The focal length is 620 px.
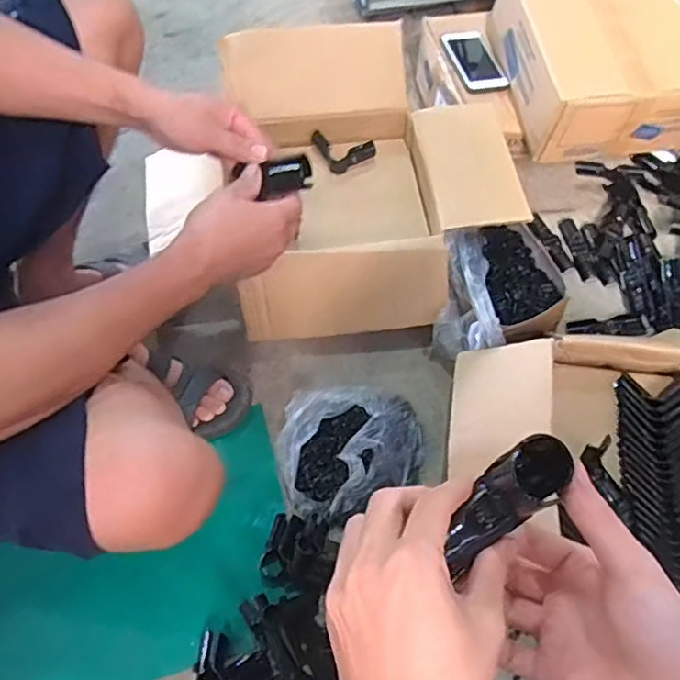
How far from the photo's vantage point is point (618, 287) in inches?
38.67

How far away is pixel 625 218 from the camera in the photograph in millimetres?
1058

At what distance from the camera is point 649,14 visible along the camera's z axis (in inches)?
38.79

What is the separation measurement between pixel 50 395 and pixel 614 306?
2.721ft

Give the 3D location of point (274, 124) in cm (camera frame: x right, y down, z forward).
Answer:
(-10.6, -35.4, 104.2)

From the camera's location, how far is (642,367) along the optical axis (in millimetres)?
828

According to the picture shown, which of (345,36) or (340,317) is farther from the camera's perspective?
(345,36)

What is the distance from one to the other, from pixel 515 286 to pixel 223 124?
0.504 metres

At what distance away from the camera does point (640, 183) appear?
110.6 cm

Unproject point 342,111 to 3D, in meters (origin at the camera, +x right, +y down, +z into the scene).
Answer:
(0.006, -0.375, 1.033)

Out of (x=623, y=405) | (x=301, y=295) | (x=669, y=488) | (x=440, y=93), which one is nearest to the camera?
(x=669, y=488)

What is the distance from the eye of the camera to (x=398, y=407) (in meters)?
0.840

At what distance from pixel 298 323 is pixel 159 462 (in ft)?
1.477

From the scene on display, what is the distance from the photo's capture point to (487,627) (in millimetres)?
300

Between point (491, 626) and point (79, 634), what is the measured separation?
2.129 feet

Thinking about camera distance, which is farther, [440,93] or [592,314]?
[440,93]

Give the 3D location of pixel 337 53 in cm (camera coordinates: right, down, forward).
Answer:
(-0.3, -45.6, 100.6)

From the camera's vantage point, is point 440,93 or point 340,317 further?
point 440,93

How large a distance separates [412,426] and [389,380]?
4.02 inches

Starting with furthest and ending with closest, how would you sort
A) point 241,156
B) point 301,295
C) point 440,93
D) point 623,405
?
point 440,93 > point 301,295 > point 623,405 > point 241,156

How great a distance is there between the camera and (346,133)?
1043 mm

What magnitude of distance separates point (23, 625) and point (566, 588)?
0.692 m

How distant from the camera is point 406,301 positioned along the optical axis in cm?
88.6
